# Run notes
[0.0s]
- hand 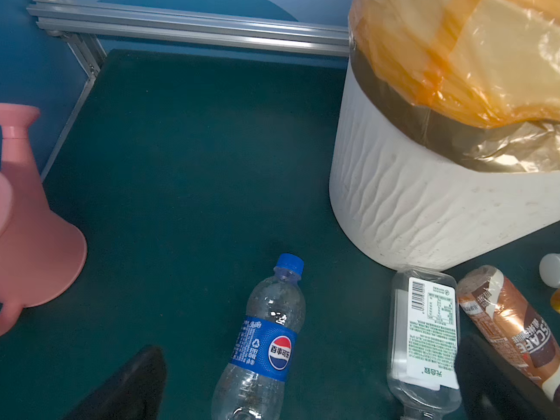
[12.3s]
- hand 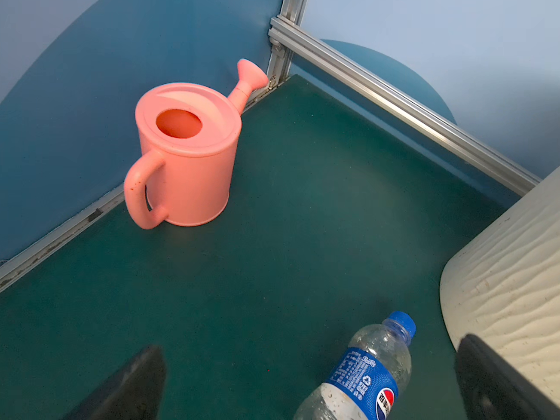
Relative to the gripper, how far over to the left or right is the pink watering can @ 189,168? Left 10.3 centimetres
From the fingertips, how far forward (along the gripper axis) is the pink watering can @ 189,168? 18.5 centimetres
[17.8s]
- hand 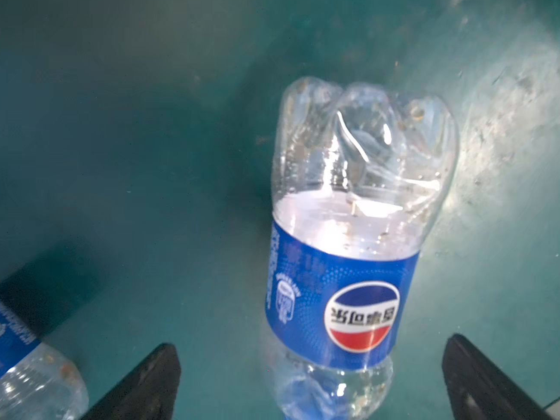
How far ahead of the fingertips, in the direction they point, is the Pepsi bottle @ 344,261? 0.7 centimetres
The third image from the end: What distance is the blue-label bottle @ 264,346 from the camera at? 26.5 centimetres
